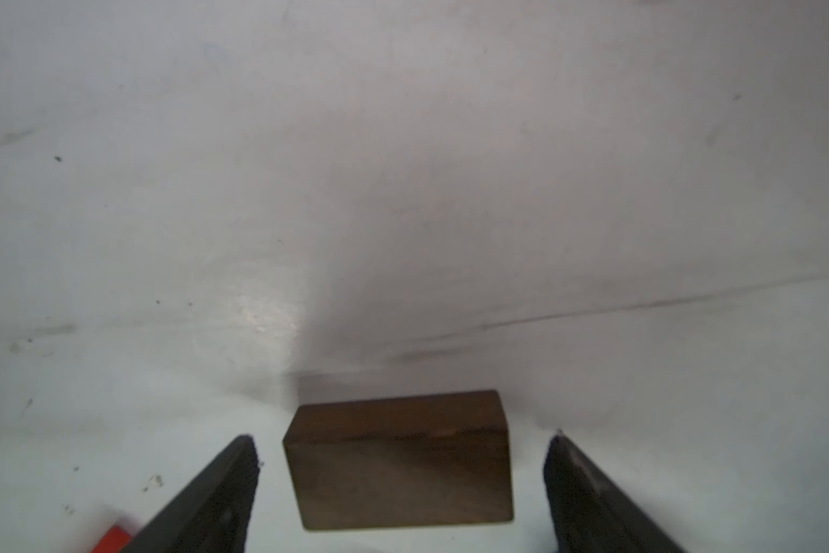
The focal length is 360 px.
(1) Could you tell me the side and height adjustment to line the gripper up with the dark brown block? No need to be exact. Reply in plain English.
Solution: Jog 3 mm to the right and 3 mm down.
